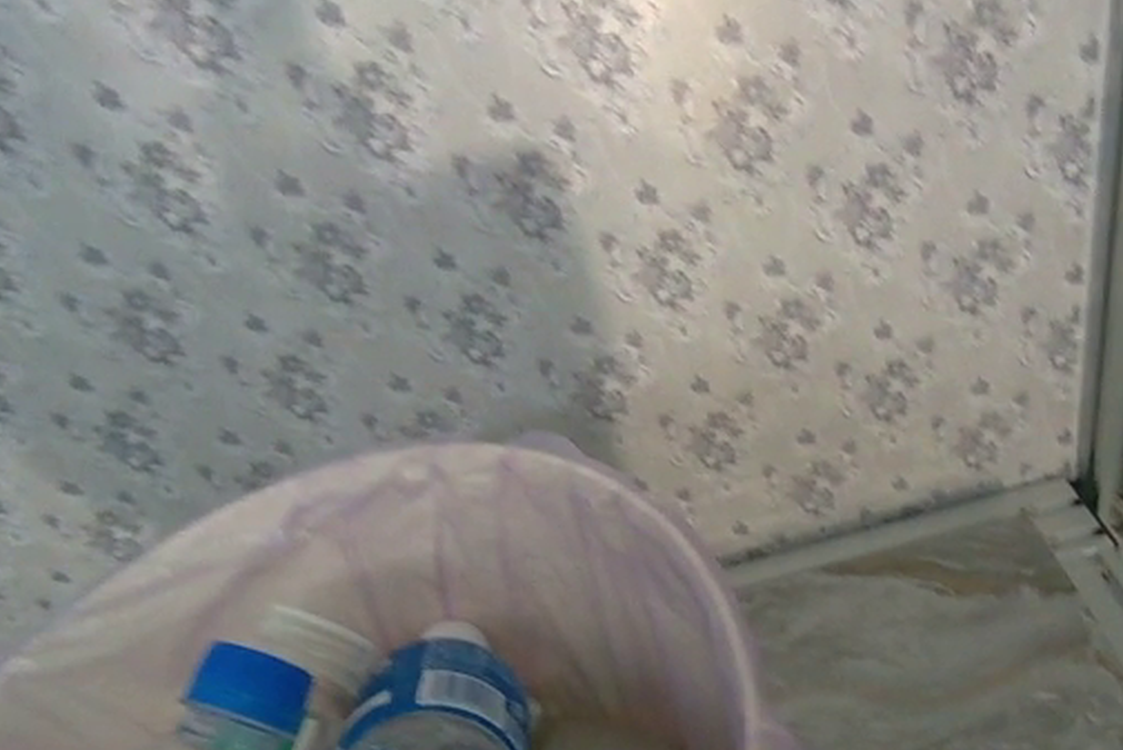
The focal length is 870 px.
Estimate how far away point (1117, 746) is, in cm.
45.2
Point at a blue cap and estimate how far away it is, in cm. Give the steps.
Location: (250, 684)
Edges: (198, 669), (304, 701)
Span in the image = sqrt((304 - 198)^2 + (701 - 669)^2) = 111 px
Real span ≈ 3.2 cm
Distance from the camera = focal length * real span / span in the image = 870 * 3.2 / 111 = 25.1 cm
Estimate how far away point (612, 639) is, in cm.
33.0
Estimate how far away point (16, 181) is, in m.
0.431
